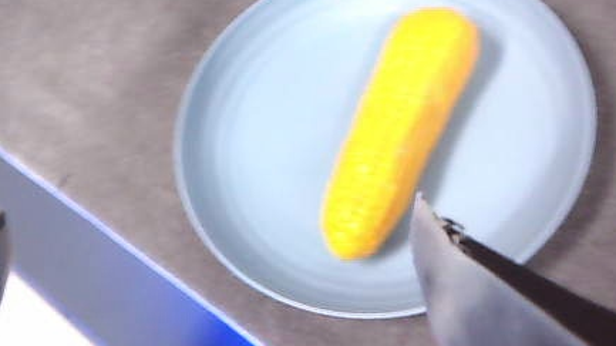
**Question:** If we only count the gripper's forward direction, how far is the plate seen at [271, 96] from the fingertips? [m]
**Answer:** approx. 0.226 m

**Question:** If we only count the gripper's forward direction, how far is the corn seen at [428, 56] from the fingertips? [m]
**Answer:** approx. 0.171 m

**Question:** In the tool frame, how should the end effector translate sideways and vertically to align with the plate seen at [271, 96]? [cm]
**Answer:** right 3.3 cm, down 5.5 cm

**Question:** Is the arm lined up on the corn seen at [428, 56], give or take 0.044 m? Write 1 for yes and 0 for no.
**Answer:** 0

